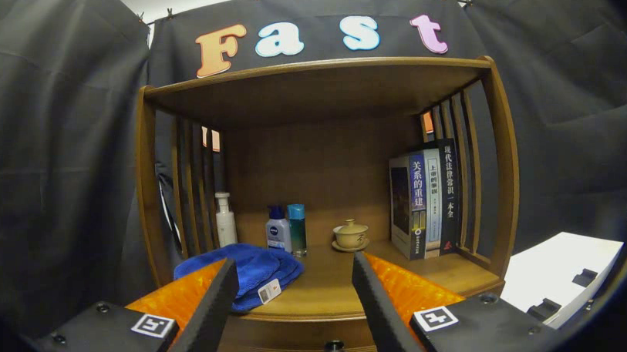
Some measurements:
Find the distance between the lidded teacup at pixel [349, 235] and the camera. Answer in meters. Roughly is fine.
Answer:
about 0.58 m
Give me the range from the camera to the Nivea bottle at pixel [278, 229]. Answer in meters. Roughly is fine.
Answer:
about 0.60 m
Of the white pump bottle at pixel [225, 219] and the drawer at pixel [294, 340], which sits deeper in the scene?
Answer:
the white pump bottle
Now find how far the Nivea bottle at pixel [278, 229] is from the folded blue towel at pixel [244, 265]. Answer in meters. Roughly is fine.
Answer:
about 0.22 m
Camera-to-countertop at pixel [333, 291] range (meters)? Roughly is fine.
Answer:
about 0.40 m
Distance, the white pump bottle at pixel [225, 219] to the countertop at pixel [333, 291] (meters)? Roughly is fine.
Answer:
about 0.33 m
Range to the folded blue towel at pixel [244, 265] (meters)? Roughly is fine.
Answer:
about 0.39 m
Of the spot at pixel [180, 76] and the cabinet at pixel [325, 210], which lies nearer to the camera?
Answer:
the cabinet at pixel [325, 210]
